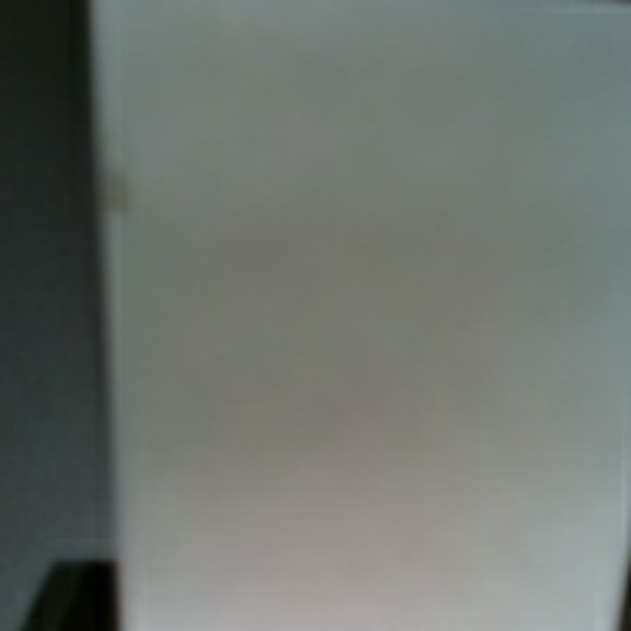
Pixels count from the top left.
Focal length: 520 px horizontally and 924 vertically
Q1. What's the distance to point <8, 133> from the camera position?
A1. 8.5 centimeters

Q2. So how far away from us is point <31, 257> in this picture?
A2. 8.8 centimeters

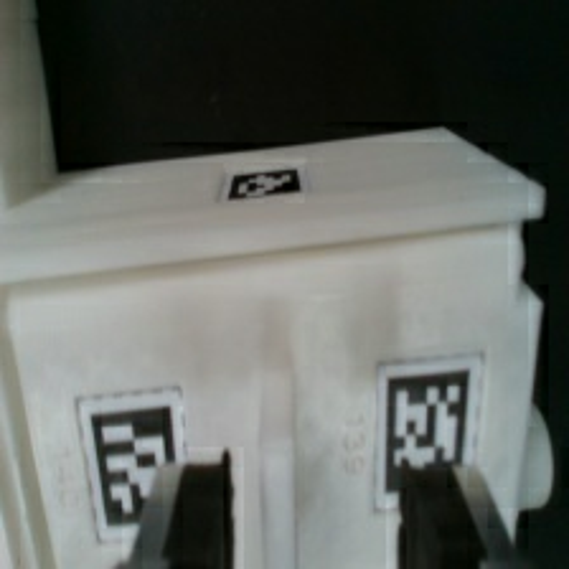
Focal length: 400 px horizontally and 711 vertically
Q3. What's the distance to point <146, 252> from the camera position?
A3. 8.6 centimeters

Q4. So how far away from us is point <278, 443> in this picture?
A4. 8.0 centimeters

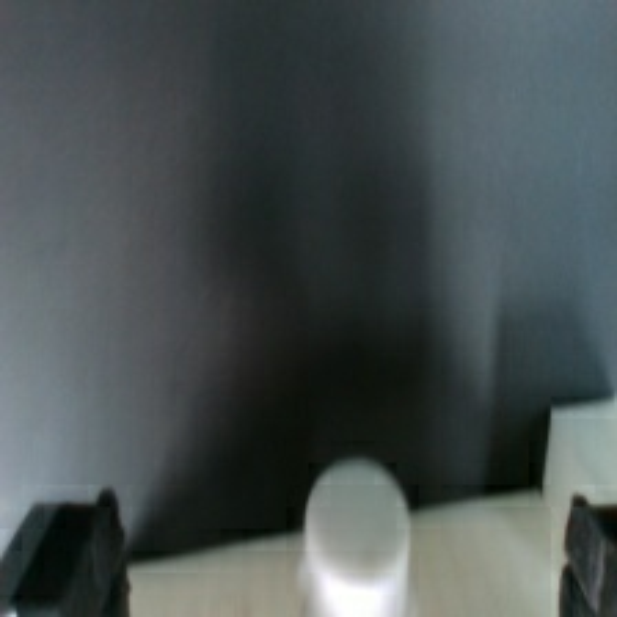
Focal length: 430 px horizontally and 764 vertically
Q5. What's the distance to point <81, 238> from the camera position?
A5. 9.7 centimeters

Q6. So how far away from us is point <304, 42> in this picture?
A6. 9.4 centimeters

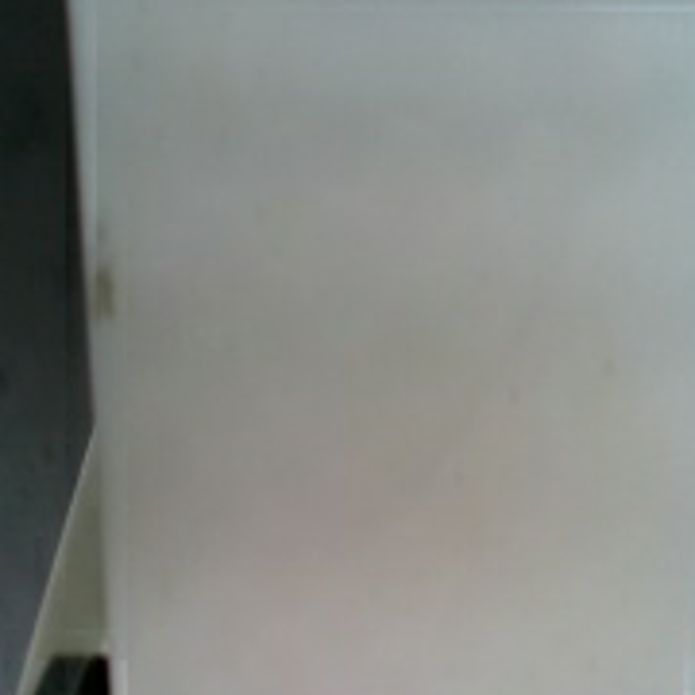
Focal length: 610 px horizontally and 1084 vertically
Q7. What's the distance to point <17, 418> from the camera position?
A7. 22.1 centimeters

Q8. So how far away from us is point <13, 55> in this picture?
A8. 20.0 centimeters

